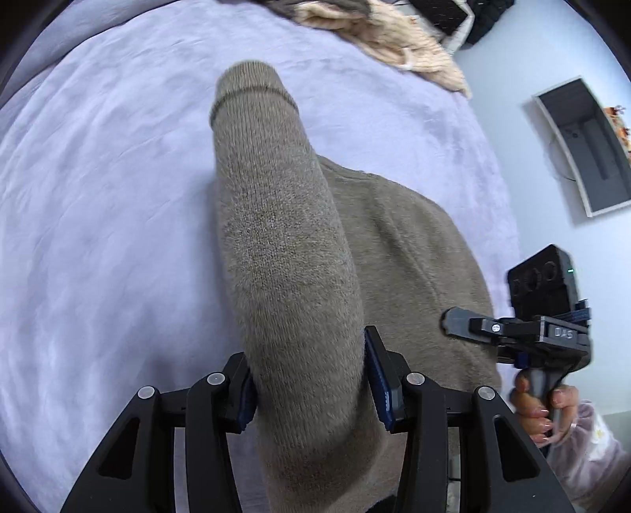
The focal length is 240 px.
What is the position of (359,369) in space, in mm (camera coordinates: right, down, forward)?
(16, 39, 87)

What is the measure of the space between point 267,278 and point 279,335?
2.0cm

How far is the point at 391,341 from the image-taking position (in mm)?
151

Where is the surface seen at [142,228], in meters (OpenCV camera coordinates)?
(-0.122, -0.027, 0.135)

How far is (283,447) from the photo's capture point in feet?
0.233

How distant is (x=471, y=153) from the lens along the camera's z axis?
0.425m

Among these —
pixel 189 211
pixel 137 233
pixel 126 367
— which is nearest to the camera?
pixel 126 367

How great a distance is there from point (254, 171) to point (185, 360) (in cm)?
12.6

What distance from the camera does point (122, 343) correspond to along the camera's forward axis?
4.53 inches

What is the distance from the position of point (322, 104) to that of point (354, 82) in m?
0.088

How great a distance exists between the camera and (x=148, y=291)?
132 mm

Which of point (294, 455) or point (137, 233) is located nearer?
point (294, 455)

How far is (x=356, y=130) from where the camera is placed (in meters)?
0.251

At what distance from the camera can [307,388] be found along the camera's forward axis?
0.249 ft

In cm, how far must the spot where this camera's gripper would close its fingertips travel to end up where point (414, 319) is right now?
7.2

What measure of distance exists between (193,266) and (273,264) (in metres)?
0.097

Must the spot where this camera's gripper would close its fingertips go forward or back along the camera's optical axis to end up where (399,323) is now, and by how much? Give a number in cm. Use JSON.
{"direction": "forward", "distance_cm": 2.4}

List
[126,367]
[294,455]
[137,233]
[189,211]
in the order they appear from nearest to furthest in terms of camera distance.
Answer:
[294,455] → [126,367] → [137,233] → [189,211]

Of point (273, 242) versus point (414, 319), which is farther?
point (414, 319)

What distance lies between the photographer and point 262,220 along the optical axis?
3.36 inches

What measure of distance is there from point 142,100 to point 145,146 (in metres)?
0.062

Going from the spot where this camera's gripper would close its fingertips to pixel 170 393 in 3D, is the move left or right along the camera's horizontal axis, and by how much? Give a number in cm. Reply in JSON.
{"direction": "left", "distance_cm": 5.3}

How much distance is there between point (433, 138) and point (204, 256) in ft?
1.339

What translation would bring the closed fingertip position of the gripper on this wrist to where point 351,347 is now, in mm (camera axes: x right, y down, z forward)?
(13, -5, -45)

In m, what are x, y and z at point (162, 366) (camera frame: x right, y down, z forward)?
(-0.102, 0.064, 0.126)

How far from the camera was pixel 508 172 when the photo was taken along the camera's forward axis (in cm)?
57.3

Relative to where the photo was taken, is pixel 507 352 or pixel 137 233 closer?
pixel 137 233
